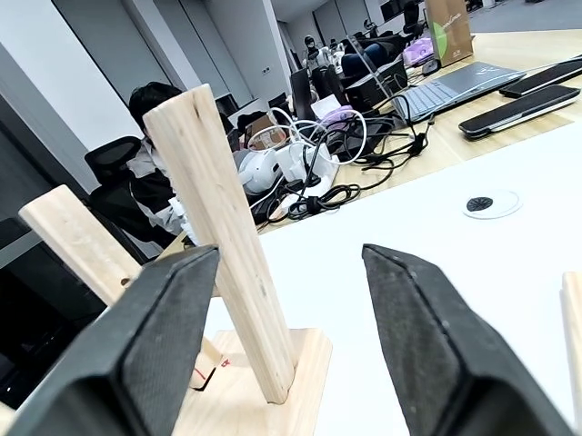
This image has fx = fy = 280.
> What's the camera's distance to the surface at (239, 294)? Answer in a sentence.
The camera sees the surface at (239, 294) at a depth of 16.4 centimeters.
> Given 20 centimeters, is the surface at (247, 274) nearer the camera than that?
yes
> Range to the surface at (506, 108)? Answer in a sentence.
The camera sees the surface at (506, 108) at a depth of 47.7 centimeters.
